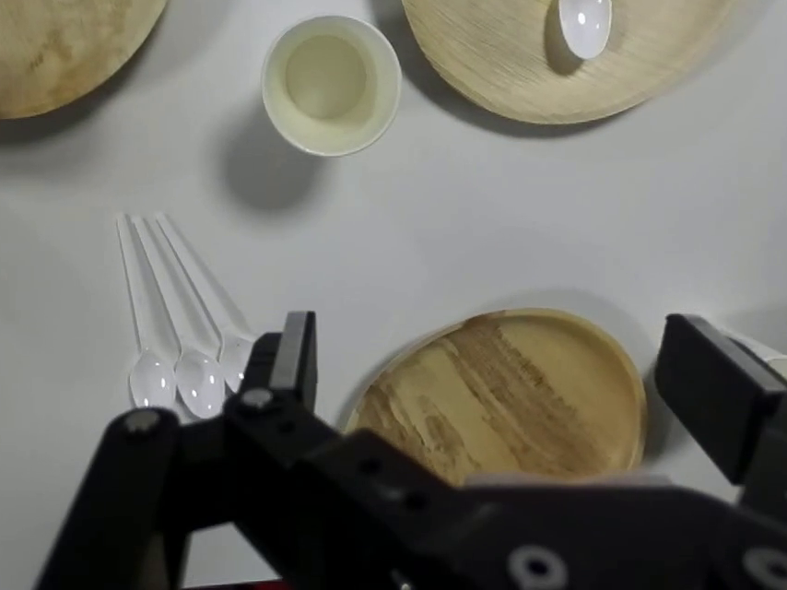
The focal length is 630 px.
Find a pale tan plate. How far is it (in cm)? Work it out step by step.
Location: (510, 397)
Edges: (359, 400), (643, 391)
Apparent size = sqrt((643 - 359)**2 + (400 - 391)**2) = 284 px
Actual size ~ 23.4 cm
Distance from the camera = focal length * actual size / apparent size = 630 * 23.4 / 284 = 51.9 cm
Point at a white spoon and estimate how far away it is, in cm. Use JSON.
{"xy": [584, 1], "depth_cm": 42.1}
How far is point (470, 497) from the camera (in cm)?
8.4
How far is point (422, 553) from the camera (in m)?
0.07
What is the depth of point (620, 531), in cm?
8.0
